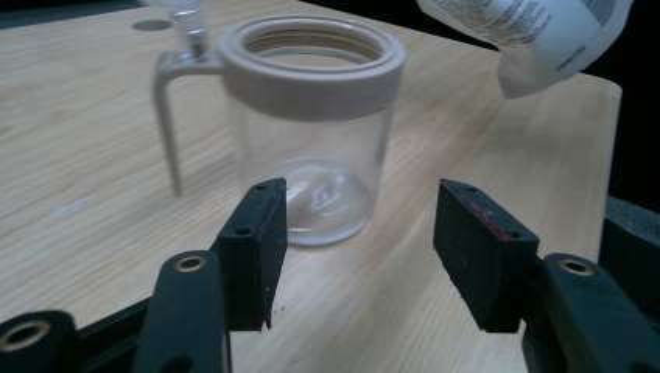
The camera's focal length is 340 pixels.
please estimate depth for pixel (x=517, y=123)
0.294 m
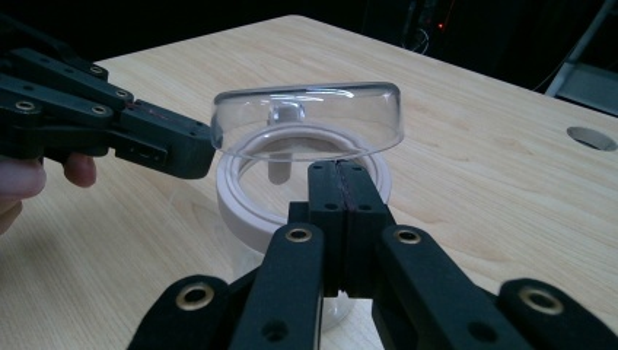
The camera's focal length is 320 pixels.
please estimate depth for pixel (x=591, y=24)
1.226 m
